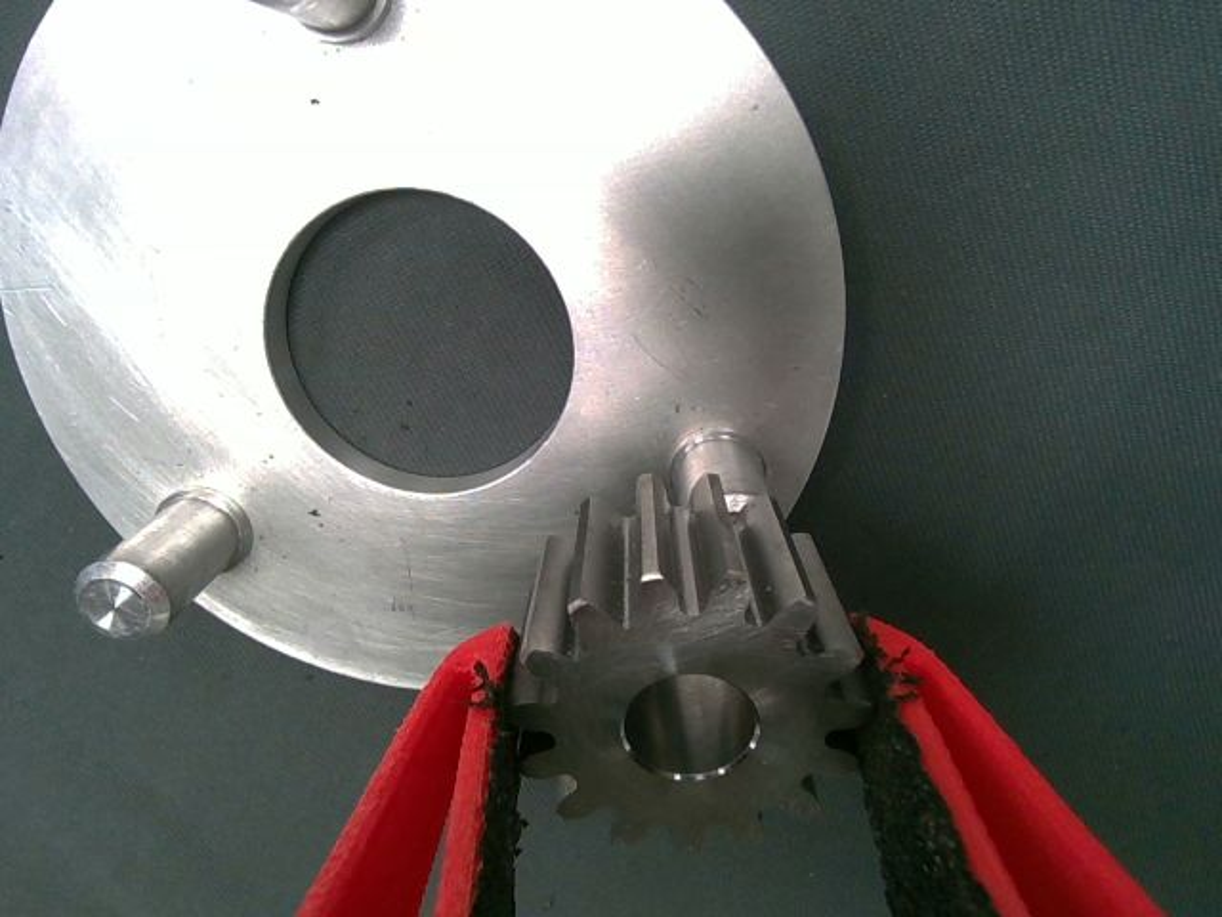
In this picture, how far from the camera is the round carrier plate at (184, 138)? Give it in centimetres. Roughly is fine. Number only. 11
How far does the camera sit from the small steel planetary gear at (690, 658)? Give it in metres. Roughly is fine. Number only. 0.08
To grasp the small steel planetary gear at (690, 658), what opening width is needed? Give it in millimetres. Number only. 39
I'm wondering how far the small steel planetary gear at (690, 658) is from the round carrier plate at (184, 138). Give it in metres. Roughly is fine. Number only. 0.10
